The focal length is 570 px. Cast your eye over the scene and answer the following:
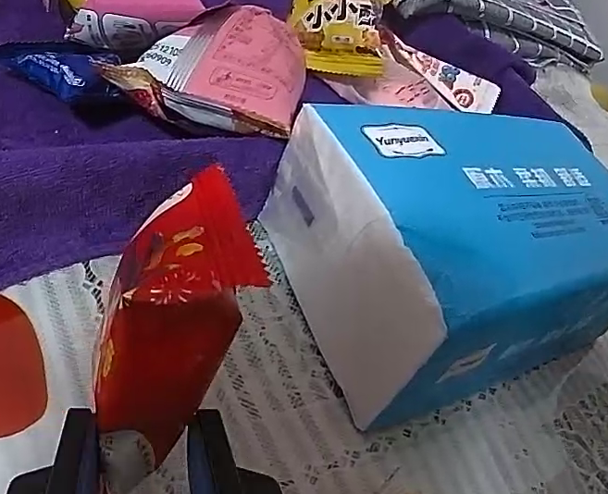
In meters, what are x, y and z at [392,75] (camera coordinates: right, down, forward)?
(0.050, -0.088, 0.286)

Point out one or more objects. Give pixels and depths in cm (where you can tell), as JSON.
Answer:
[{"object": "blue tissue pack", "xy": [466, 251], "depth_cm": 15.3}, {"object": "red snack packet", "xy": [166, 315]}]

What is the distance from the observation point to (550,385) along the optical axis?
218 mm

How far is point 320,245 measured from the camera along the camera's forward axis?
0.179 metres

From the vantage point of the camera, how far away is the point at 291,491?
150 mm

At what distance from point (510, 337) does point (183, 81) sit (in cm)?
13.9

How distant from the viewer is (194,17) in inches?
8.08

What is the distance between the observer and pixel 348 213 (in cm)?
16.5

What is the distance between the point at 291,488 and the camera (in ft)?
0.495

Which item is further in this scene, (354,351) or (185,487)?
(354,351)

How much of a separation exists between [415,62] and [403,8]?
0.196 feet

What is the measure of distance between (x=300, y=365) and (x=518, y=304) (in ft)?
0.236

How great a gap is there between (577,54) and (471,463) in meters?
0.487

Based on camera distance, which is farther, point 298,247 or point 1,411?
point 298,247

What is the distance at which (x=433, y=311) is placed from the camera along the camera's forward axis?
0.140 meters

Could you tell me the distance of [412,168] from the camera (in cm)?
16.7

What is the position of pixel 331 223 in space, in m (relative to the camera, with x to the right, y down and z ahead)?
(0.009, -0.007, 0.172)

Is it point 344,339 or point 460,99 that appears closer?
point 344,339
